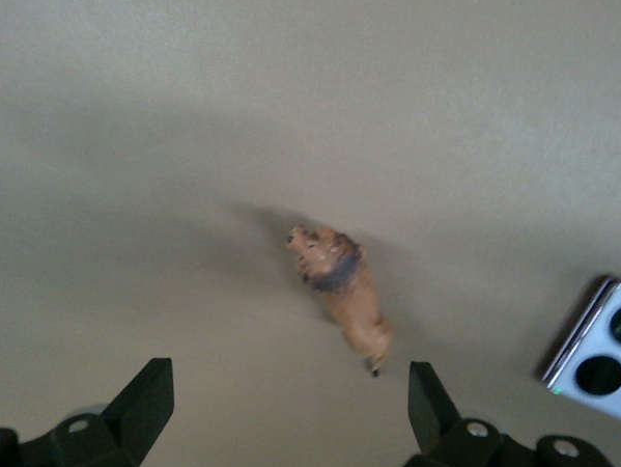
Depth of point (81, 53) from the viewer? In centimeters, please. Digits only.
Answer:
24.9
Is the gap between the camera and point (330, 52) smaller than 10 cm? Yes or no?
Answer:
no
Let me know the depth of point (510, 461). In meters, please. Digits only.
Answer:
0.098
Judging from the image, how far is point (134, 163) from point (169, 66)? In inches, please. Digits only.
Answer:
2.6
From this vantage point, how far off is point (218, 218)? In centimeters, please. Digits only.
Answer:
26.6
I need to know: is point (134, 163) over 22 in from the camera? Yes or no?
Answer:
no
